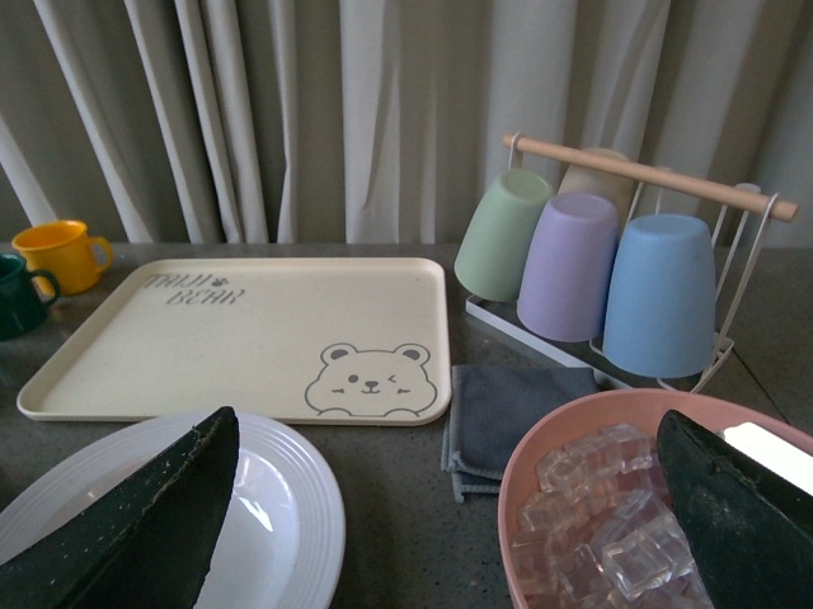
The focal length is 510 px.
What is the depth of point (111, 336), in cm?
52.1
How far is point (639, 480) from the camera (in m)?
0.291
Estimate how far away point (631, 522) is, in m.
0.271
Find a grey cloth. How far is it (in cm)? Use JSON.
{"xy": [498, 402], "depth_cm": 40.9}
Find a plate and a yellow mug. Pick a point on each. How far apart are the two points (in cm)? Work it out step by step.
Plate: pixel (281, 544), depth ≈ 31.8 cm
Yellow mug: pixel (57, 246), depth ≈ 56.1 cm
Gap in the image plane ≈ 38.1 cm
Depth gap = 56.1 − 31.8 = 24.3 cm
Distance = √(gap in the image plane² + depth gap²) = √(38.1² + 24.3²) = 45.2 cm
